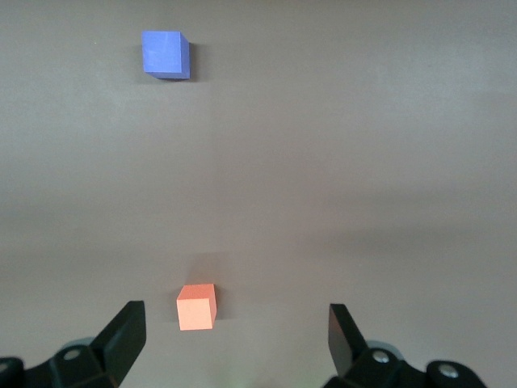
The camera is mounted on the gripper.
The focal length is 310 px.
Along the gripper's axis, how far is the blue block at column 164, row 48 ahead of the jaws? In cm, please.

about 35 centimetres

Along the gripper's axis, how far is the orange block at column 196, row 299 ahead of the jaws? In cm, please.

about 39 centimetres

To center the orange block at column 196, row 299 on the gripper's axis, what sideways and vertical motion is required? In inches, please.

4 inches to the left, then 7 inches down

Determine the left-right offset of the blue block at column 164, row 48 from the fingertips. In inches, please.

5 inches to the left

